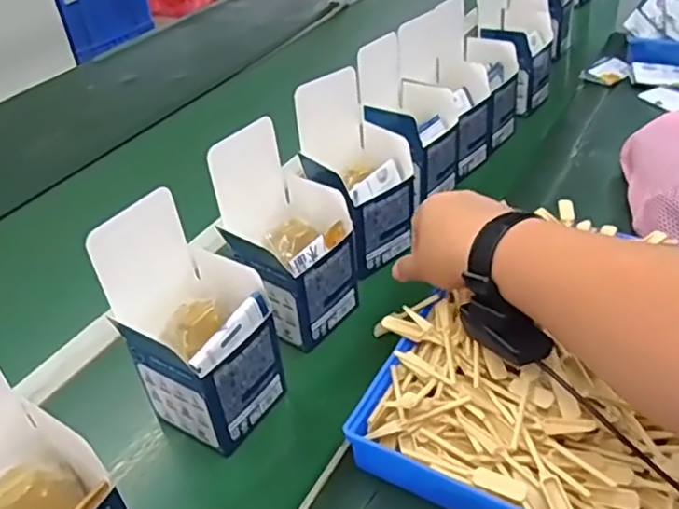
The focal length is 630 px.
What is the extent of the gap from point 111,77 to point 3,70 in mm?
1259

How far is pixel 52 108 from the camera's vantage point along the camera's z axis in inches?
40.13

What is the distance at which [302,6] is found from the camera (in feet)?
4.288

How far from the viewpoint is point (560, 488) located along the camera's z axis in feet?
1.338

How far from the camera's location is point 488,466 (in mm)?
434

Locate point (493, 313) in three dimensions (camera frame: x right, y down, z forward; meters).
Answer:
(0.107, 0.041, 0.439)

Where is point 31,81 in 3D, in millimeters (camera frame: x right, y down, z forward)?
(-1080, -606, 2217)

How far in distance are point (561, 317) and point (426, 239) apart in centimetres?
14.1

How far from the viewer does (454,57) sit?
84.7 cm

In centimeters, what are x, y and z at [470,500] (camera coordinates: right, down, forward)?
(8.7, 16.3, 42.0)

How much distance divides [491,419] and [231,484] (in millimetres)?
215

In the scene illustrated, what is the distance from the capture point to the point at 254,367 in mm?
491

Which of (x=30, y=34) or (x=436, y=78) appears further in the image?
(x=30, y=34)

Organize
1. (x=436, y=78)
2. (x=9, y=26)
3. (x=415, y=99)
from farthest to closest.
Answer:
1. (x=9, y=26)
2. (x=436, y=78)
3. (x=415, y=99)

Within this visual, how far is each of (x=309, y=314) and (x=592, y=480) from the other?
10.32 inches

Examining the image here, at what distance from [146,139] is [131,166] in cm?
5.2

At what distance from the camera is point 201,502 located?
0.496 m

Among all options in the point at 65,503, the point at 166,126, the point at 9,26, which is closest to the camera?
the point at 65,503

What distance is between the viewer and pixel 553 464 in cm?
42.1

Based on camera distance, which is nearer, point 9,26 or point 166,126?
point 166,126

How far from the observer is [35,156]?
88.8 cm

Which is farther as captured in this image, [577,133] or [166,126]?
[166,126]

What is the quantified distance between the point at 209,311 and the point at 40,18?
209.7cm
